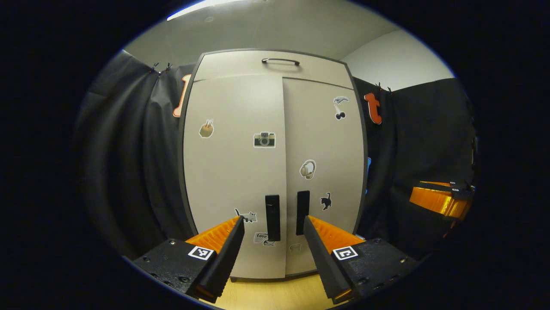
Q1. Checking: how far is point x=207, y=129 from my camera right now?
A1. 10.8 in.

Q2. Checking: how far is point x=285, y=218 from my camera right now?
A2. 11.5 in.

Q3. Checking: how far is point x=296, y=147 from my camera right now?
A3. 12.5 in.

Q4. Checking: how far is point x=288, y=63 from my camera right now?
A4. 12.5 in.

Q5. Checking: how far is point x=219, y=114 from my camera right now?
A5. 10.9 in.

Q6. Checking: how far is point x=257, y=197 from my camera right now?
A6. 11.3 in.

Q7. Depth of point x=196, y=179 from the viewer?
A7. 10.7 in.

